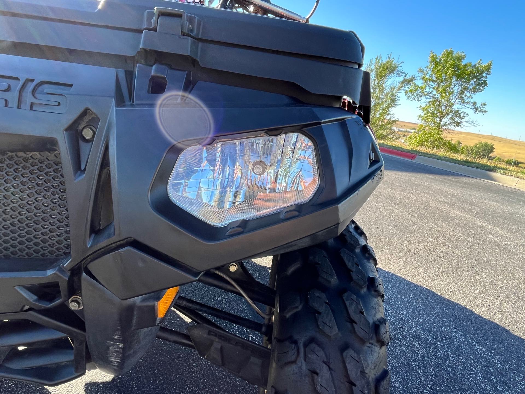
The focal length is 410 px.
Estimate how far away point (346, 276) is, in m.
0.71
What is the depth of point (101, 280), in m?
0.55
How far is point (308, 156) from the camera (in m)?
0.57
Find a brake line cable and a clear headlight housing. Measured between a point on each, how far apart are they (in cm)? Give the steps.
Brake line cable: pixel (243, 294), depth ≈ 76.2 cm
Clear headlight housing: pixel (244, 177), depth ≈ 57.3 cm
Gap across the image ≈ 20.7 cm
Depth gap = 76.2 - 57.3 = 18.9 cm
Total distance = √(gap across the image² + depth gap²) = √(20.7² + 18.9²) = 28.0 cm
